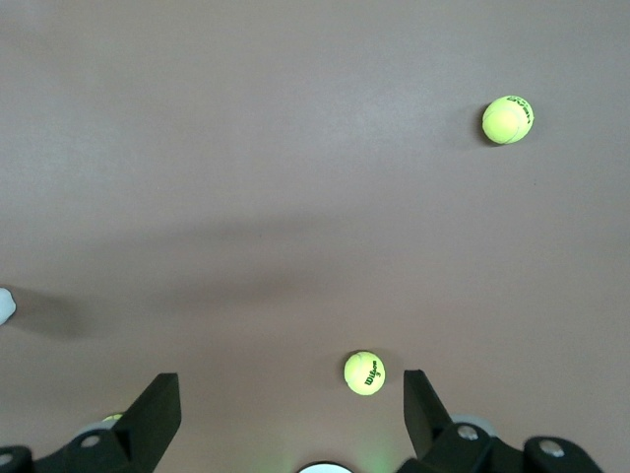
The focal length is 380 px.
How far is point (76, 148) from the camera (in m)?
0.61
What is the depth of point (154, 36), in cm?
56.8
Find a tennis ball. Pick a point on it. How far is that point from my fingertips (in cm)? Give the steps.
Where the fingertips would meet: pixel (292, 376), depth ≈ 16.4 cm
Tennis ball: pixel (508, 117), depth ≈ 52.2 cm
Forward = object depth − fingertip depth = 52.2 − 16.4 = 35.8 cm
Right of the fingertips ≈ 27.5 cm
Down from the fingertips ≈ -22.6 cm
Total distance = √(forward² + right² + down²) = √(35.8² + 27.5² + (-22.6)²) = 50.5 cm
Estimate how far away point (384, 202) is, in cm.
60.9
